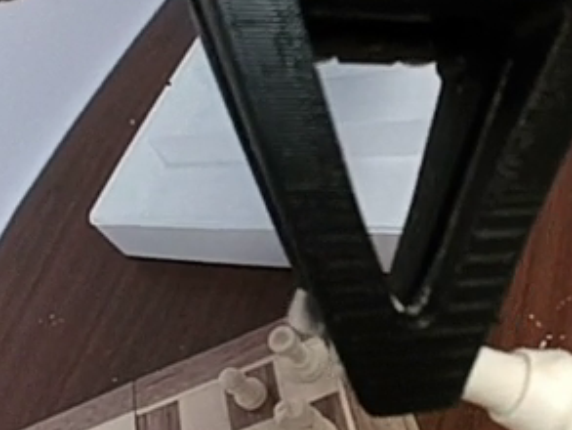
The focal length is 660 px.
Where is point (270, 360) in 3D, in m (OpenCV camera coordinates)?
(-0.009, 0.074, 0.333)

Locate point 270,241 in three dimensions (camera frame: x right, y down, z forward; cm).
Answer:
(-0.9, 1.5, 37.8)

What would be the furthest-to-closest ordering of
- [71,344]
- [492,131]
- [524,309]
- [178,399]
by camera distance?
1. [71,344]
2. [178,399]
3. [524,309]
4. [492,131]

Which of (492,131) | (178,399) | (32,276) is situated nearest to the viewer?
(492,131)

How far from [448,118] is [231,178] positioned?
0.366 m

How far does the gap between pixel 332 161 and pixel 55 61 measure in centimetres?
65.0

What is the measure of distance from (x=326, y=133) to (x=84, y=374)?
393 millimetres

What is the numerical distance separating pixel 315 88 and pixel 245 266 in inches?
13.46

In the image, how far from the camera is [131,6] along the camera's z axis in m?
0.739

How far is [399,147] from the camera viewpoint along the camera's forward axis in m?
0.410

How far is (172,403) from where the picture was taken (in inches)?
13.56

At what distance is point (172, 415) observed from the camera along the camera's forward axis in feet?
1.114

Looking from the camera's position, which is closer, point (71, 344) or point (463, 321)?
point (463, 321)

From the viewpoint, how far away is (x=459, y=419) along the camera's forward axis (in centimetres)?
29.1

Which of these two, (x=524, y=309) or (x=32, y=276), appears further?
(x=32, y=276)

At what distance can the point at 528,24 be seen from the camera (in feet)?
0.278

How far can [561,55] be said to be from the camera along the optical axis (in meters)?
0.081

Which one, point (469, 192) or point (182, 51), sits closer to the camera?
point (469, 192)

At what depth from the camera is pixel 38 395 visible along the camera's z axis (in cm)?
43.7

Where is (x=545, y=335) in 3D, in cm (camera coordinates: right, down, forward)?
(12.3, 5.9, 29.5)

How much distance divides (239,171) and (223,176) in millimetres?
13

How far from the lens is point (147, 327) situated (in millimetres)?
426

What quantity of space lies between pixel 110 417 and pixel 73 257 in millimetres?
187
